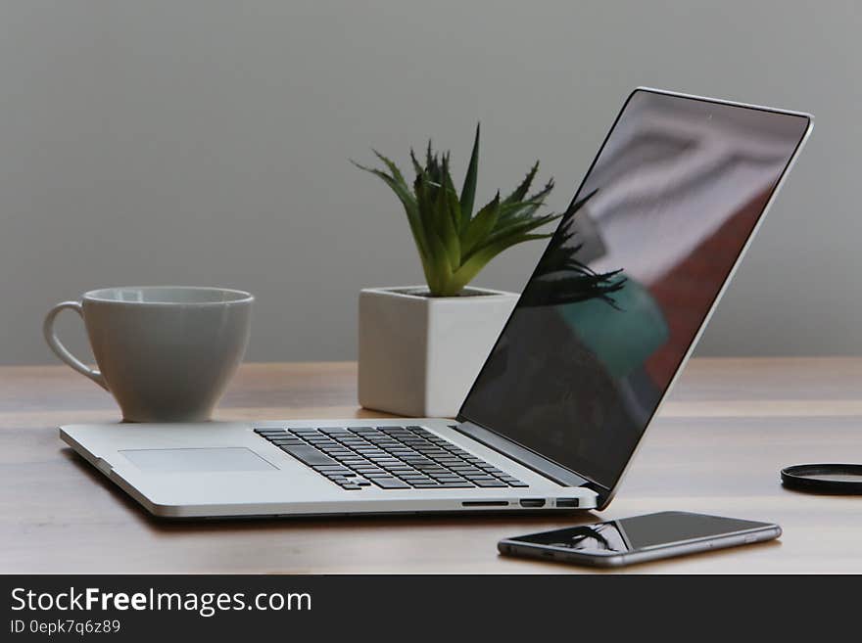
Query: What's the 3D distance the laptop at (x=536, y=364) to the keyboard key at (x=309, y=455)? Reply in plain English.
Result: Just about 14.9 cm.
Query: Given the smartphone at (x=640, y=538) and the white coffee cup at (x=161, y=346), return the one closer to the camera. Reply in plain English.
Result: The smartphone is closer to the camera.
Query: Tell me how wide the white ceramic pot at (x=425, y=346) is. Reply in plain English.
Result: 8.4 cm, roughly.
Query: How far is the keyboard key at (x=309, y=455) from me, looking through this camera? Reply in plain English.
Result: Maybe 99.4 cm.
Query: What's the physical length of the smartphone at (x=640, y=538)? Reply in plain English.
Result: Maybe 12.6 cm.
